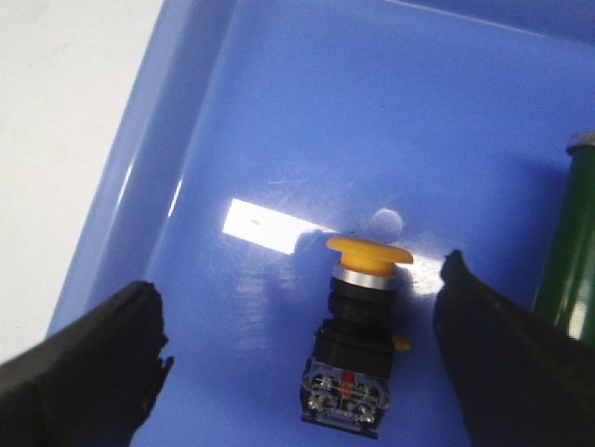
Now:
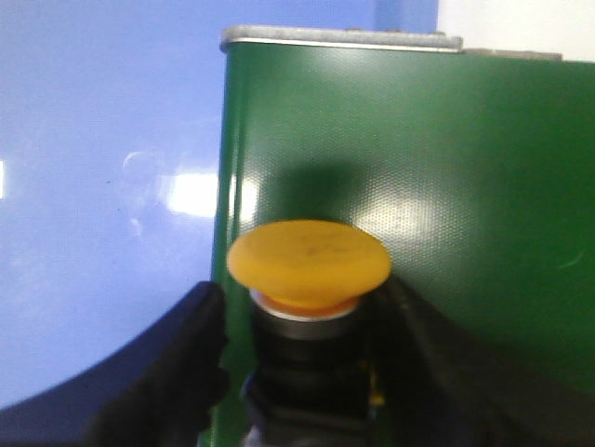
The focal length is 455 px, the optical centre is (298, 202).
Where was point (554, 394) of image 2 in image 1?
on the gripper
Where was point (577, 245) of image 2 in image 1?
out of view
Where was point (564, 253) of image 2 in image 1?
out of view
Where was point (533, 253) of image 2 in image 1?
out of view
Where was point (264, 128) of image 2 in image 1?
out of view
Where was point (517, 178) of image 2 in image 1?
out of view
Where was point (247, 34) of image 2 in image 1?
out of view
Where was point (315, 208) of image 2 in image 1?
out of view
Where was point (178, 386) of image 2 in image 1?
on the gripper
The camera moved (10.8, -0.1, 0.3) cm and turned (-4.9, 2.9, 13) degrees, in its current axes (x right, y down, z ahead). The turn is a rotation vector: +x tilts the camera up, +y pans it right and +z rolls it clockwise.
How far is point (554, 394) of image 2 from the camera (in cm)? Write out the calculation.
Same point in image 1: it moves with the camera, so can't triangulate
Estimated depth ~ 7.0 cm
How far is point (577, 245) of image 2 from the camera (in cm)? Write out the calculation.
Same point in image 1: out of view, so can't triangulate
Estimated depth ~ 14.8 cm
